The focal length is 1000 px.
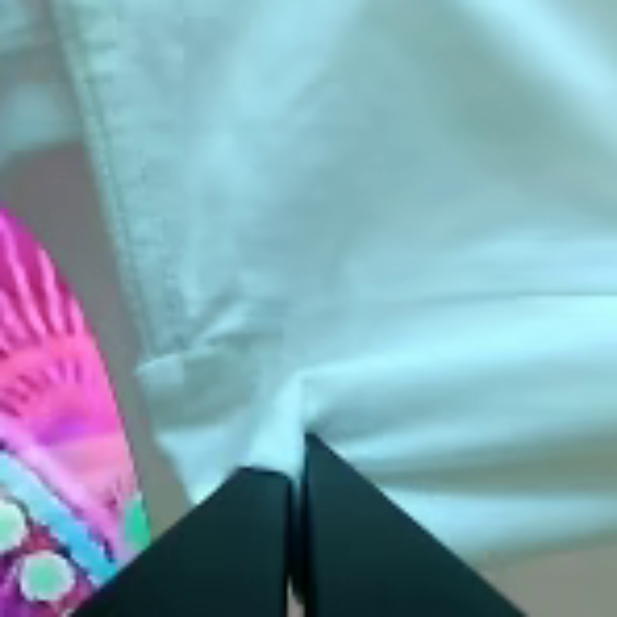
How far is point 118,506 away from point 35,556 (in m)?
0.029

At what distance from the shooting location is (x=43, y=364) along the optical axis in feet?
0.899

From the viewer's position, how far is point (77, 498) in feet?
0.937

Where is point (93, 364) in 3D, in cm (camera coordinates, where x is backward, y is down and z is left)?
(-27.4, 1.6, 5.9)

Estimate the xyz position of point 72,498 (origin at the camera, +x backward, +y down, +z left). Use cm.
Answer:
(-28.5, 5.4, 6.7)

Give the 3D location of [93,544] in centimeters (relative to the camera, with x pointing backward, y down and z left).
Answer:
(-29.0, 6.8, 6.2)

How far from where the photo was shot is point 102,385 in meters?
0.276

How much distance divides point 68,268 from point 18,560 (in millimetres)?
90

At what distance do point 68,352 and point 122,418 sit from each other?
24 millimetres

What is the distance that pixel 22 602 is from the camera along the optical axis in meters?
0.294

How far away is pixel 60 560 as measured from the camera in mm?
290

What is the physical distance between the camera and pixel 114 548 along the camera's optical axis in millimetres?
290

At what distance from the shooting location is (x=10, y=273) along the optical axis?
0.873ft

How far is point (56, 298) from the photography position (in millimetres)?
269

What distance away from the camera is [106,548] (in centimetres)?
29.0
